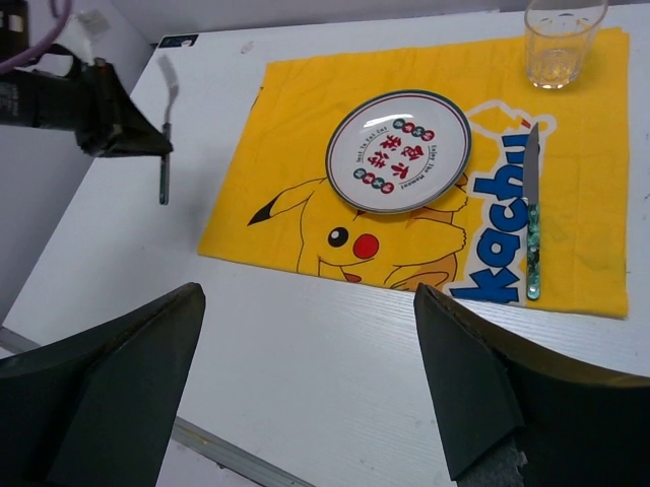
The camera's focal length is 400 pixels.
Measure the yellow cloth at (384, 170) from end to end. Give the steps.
True span ~ 54.7 cm
Opposite edges: (229, 169), (626, 172)
Apparent span = sqrt((626 - 229)**2 + (172 - 169)**2) = 397 px
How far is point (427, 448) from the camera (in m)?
0.41
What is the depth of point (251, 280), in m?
0.57
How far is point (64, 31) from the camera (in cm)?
43.7
